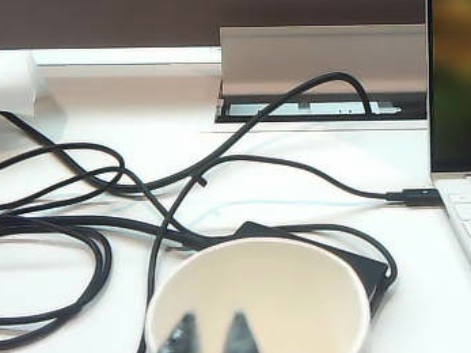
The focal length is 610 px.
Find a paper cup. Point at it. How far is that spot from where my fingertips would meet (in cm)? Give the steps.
Where the fingertips would meet: pixel (215, 336), depth ~ 9.5 cm
Paper cup: pixel (302, 299), depth ~ 22.2 cm
Forward = object depth - fingertip depth = 22.2 - 9.5 = 12.7 cm
Right of the fingertips ~ 1.9 cm
Down from the fingertips ~ 3.8 cm
Total distance = sqrt(forward**2 + right**2 + down**2) = sqrt(12.7**2 + 1.9**2 + 3.8**2) = 13.4 cm
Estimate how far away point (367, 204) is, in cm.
41.7
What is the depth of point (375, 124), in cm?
52.3
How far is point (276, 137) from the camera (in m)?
0.50
